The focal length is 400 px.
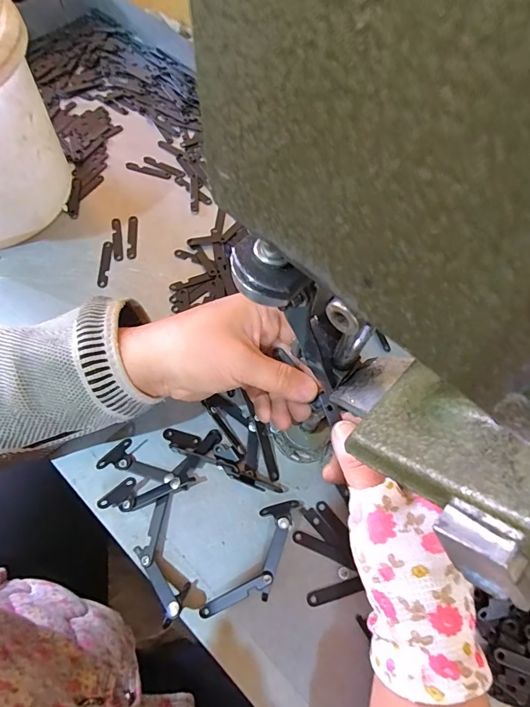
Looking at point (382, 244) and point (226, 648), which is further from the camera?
point (226, 648)

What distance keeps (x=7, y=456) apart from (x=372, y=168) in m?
0.300

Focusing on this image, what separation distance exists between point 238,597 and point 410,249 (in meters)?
0.272

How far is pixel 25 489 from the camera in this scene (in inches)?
19.06

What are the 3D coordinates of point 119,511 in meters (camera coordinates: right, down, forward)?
(-0.105, 0.114, 0.287)

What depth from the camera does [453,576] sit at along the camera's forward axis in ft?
0.619

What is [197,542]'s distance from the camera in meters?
0.281

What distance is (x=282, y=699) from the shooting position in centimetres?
24.5

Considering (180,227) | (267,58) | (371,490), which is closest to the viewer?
(267,58)

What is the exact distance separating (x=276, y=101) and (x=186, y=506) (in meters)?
0.279

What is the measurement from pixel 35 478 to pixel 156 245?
333 mm

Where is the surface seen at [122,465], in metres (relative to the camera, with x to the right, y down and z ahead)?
(-0.106, 0.084, 0.297)

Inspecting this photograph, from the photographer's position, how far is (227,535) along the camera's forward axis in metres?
0.284

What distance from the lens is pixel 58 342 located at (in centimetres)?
24.6

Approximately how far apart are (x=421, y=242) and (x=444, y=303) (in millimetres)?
12

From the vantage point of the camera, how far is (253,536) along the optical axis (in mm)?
282

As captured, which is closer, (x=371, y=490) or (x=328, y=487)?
(x=371, y=490)

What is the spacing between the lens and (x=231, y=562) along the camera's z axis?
275 mm

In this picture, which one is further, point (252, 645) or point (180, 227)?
point (180, 227)

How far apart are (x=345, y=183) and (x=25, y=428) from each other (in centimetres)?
26.2

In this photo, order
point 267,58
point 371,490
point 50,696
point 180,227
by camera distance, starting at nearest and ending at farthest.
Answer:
point 267,58, point 371,490, point 50,696, point 180,227

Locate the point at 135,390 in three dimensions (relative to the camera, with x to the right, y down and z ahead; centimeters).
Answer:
(-8.3, 2.4, 25.4)

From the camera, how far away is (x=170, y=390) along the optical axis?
0.259m
